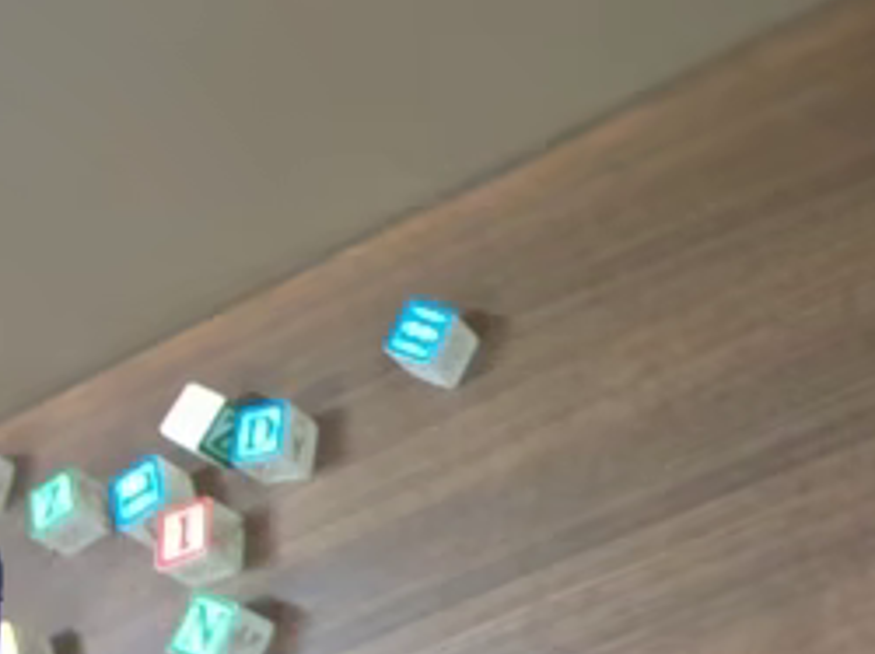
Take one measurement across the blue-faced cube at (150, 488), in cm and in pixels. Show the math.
Actual span: about 4.2 cm
Endpoints: (116, 529), (173, 462)
Span in the image = sqrt((173 - 116)^2 + (529 - 462)^2) = 88 px
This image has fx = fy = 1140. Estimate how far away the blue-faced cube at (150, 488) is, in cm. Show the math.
Depth = focal length * actual span / span in the image = 1140 * 4.2 / 88 = 54.4 cm
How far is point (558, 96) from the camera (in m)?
0.636
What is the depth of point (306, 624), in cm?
52.8
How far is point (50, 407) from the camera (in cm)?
68.7
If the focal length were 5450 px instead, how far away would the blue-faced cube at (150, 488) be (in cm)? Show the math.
Depth = focal length * actual span / span in the image = 5450 * 4.2 / 88 = 260.1 cm
